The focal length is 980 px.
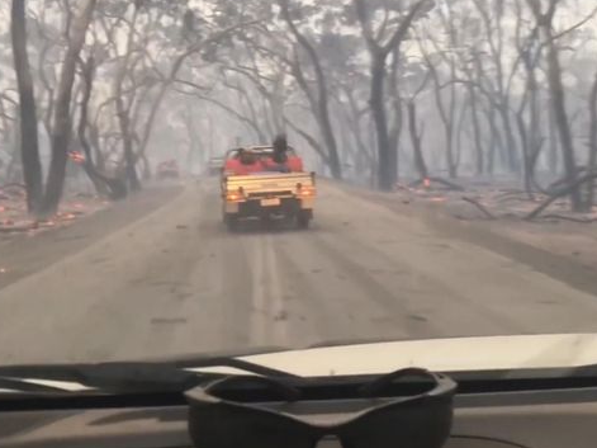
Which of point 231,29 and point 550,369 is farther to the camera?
point 231,29

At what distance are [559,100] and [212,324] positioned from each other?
9.76 metres

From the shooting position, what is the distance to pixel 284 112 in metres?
15.2

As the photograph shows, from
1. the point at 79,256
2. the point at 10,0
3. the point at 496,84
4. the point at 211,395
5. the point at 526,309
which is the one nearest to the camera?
the point at 211,395

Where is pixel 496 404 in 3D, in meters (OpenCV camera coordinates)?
(0.75, 0.68, 3.75)

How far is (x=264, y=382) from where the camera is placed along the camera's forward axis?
11.8 feet

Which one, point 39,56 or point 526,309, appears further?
point 39,56

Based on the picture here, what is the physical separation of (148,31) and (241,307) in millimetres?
8301

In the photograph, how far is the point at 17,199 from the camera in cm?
1189

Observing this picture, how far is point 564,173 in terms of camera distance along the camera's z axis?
46.1 feet

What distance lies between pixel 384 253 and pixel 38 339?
422cm

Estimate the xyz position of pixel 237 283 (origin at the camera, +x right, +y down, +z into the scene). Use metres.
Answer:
(-0.50, 0.49, 8.08)

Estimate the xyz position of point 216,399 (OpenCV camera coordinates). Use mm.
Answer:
(-266, 564, 3180)

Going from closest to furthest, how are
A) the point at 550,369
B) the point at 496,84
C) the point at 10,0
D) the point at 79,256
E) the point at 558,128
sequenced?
the point at 550,369, the point at 79,256, the point at 10,0, the point at 558,128, the point at 496,84

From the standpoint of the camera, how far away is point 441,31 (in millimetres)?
19630

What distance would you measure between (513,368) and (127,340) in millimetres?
3038

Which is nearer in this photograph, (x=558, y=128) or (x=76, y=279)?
(x=76, y=279)

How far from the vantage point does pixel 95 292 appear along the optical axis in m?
7.65

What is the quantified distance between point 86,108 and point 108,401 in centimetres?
1156

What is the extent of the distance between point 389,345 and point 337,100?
42.7 ft

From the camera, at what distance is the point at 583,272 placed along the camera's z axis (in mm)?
9213

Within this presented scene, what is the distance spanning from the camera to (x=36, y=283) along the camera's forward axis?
26.7 feet

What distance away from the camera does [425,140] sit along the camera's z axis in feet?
81.8
